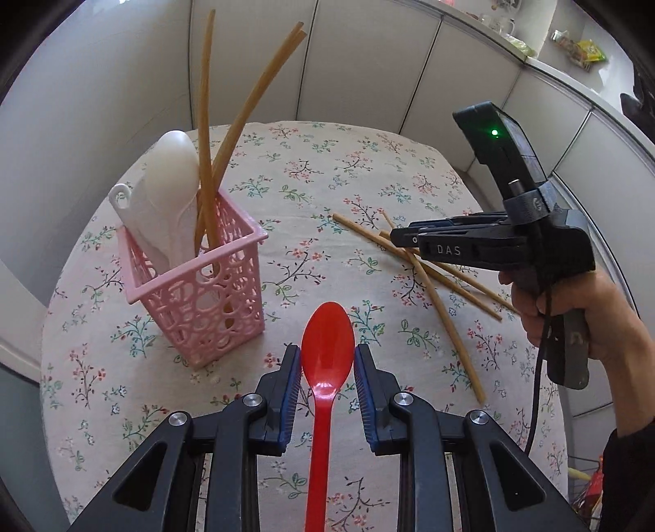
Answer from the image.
1. Does the spot at column 299, row 249 lie farther from the camera than the spot at column 163, row 187?
Yes.
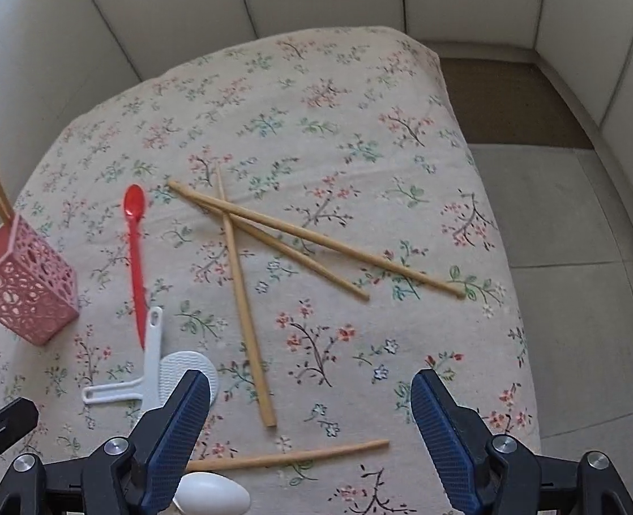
2. Does the spot at column 141, row 140 lie farther from the camera than the spot at column 499, row 276?
Yes.
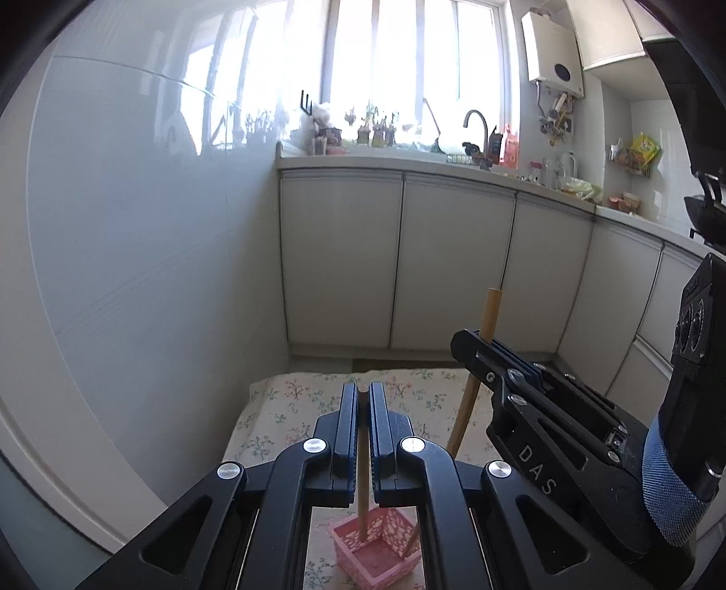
3. Does the spot at column 411, row 412 lie farther from the camera than the spot at column 262, row 153?
No.
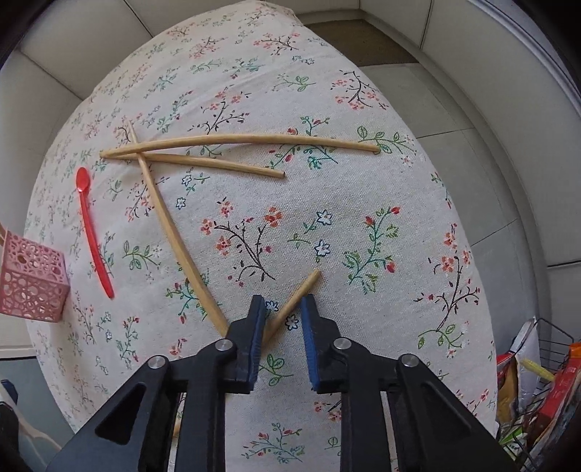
4. Does the spot at column 409, row 120 lie farther from the camera than the spot at column 321, row 201?
Yes.
